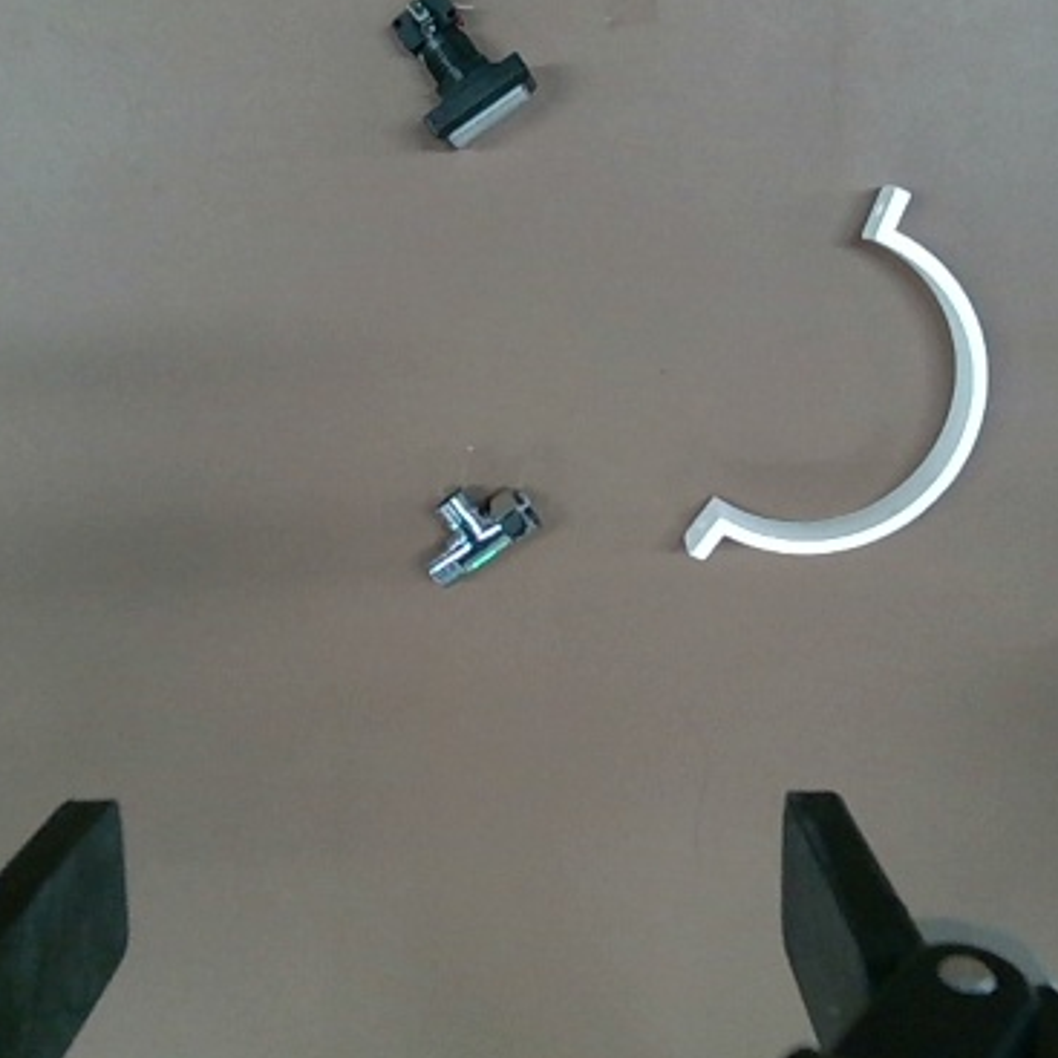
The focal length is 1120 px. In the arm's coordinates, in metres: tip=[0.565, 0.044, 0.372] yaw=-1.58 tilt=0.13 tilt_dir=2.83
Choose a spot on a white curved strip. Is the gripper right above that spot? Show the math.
White curved strip: pixel (725, 523)
Where the gripper would land: (539, 360)
Error right in the image ≈ 0.088 m
Error up in the image ≈ -0.079 m
Image right, in the arm's axes = (cos(yaw), sin(yaw)) = (cos(-1.58), sin(-1.58)) = (-0.009, -1.000)
Image up, in the arm's axes = (-sin(yaw), cos(yaw)) = (1.000, -0.009)
Move = error right * image right + error up * image up = 0.088 * (-0.009, -1.000) + (-0.079) * (1.000, -0.009) = (-0.080, -0.087) m
Target = tip + move = (0.565, 0.044) + (-0.080, -0.087) = (0.485, -0.043) m
Distance to move = sqrt((-0.080)^2 + (-0.087)^2) = 0.118 m
Lined up (within 0.02 m)? 0.118 >= 0.02, so no
